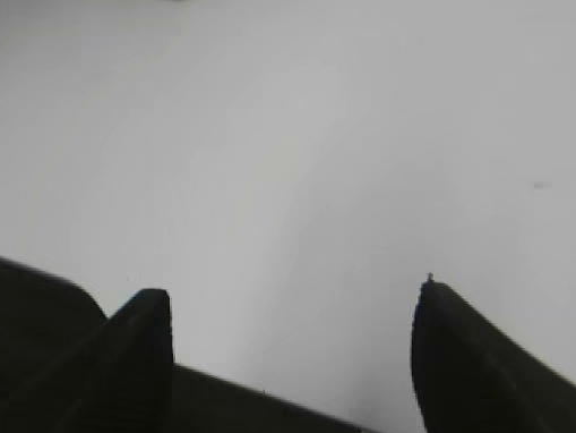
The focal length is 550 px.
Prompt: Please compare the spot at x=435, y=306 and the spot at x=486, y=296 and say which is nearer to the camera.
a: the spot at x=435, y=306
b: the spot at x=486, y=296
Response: a

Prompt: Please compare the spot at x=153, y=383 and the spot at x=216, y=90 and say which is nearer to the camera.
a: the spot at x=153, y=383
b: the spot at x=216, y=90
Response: a

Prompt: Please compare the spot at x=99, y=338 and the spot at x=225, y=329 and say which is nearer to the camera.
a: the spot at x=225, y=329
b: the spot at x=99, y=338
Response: b

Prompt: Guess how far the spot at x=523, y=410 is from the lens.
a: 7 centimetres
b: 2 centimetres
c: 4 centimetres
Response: a

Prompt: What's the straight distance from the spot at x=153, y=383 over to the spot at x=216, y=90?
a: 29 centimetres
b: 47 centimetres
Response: a

